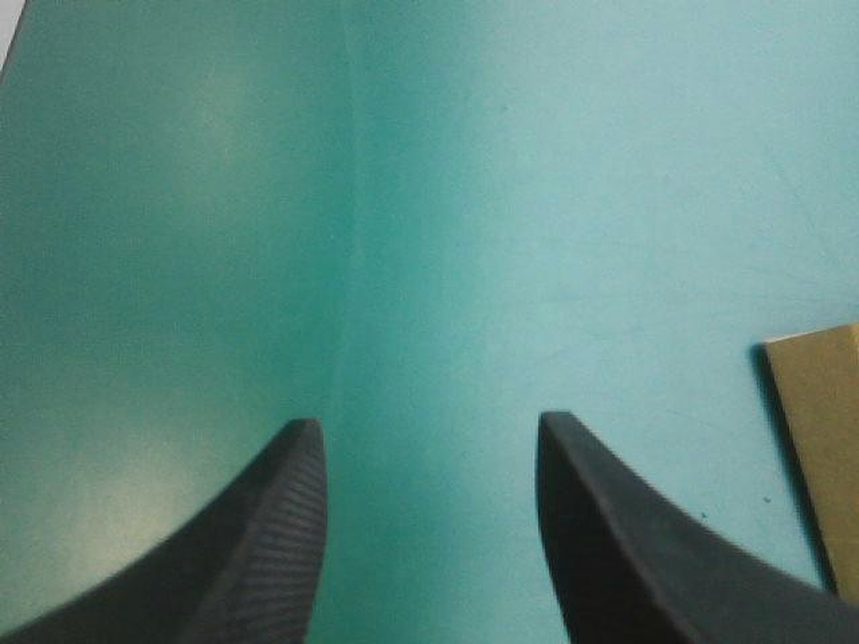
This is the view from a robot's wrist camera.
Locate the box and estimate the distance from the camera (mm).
column 822, row 444, 283 millimetres

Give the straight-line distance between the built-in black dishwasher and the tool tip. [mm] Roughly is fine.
No built-in black dishwasher in view, so I can't say.

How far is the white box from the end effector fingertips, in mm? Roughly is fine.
I don't see the white box anywhere in the frame.

